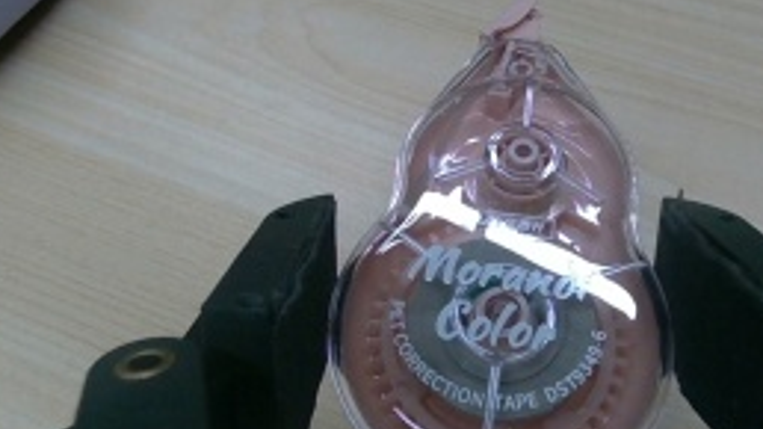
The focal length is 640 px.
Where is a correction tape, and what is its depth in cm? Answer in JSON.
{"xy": [504, 350], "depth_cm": 7.8}
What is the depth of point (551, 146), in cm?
9.2
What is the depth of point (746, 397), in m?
0.074
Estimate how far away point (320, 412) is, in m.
0.138
